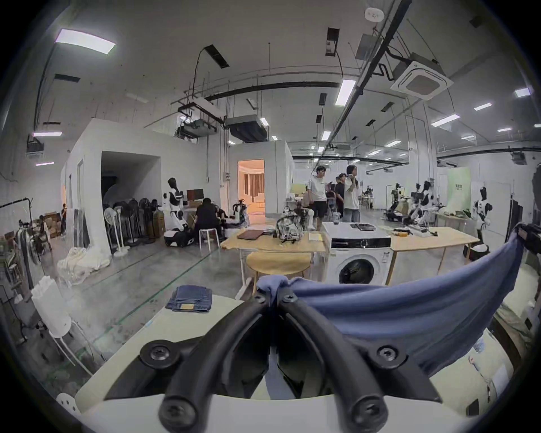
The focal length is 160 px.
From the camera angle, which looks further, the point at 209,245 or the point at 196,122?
the point at 196,122

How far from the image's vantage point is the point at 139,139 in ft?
9.817

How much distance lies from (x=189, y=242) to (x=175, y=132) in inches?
162.42

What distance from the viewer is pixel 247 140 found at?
5.806 meters

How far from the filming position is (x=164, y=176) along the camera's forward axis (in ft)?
13.201

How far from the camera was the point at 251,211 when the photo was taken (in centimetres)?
689.9

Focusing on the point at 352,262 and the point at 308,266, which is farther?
the point at 308,266

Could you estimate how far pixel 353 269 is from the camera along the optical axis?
130.2 centimetres

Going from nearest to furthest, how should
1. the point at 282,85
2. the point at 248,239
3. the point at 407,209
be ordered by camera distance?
1. the point at 248,239
2. the point at 282,85
3. the point at 407,209

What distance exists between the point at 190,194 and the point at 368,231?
5.003 meters

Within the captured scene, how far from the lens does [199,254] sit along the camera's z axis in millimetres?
2918

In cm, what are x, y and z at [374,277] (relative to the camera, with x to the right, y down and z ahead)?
(98.7, 58.0, 125.6)

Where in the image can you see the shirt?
(409, 317)

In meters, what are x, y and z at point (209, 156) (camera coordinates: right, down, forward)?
(-2.365, -2.354, 5.658)

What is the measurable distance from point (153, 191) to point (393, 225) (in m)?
8.092

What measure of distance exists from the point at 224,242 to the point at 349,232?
3.960 ft

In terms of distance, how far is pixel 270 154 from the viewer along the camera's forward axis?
6.004 meters

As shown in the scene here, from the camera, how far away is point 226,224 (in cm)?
371.4
